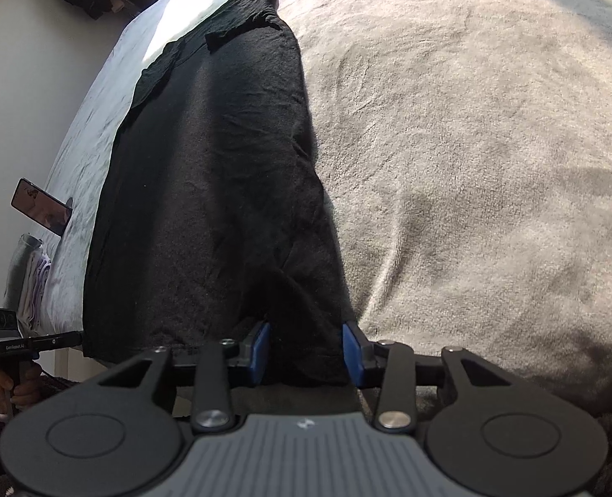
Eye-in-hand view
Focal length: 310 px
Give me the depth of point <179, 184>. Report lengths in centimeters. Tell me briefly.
The depth of point <179, 184> is 28.0 cm.
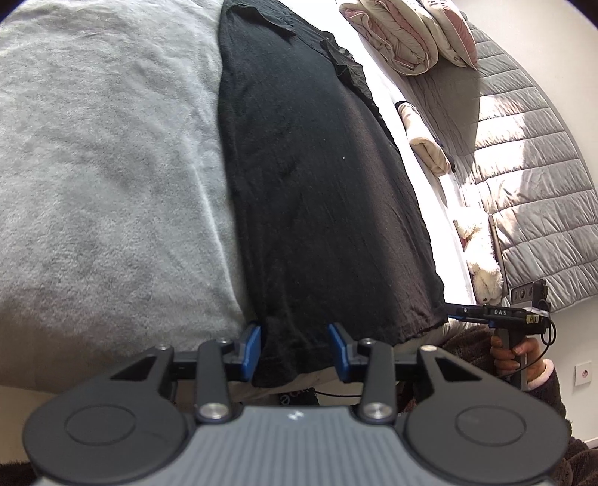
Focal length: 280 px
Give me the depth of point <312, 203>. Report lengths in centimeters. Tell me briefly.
The depth of point <312, 203> is 21.7 cm.
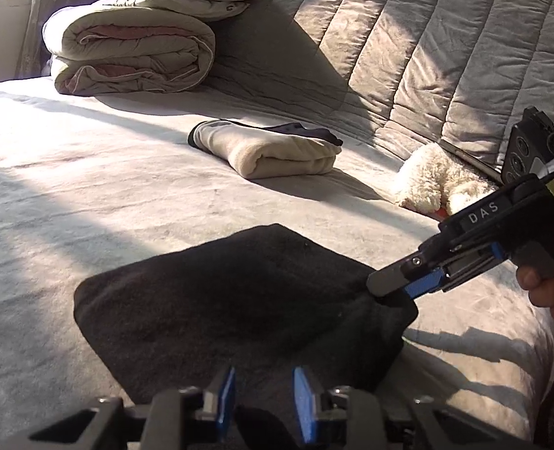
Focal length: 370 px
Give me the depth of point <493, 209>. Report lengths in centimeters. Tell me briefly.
The depth of point <493, 209> is 20.7 cm.
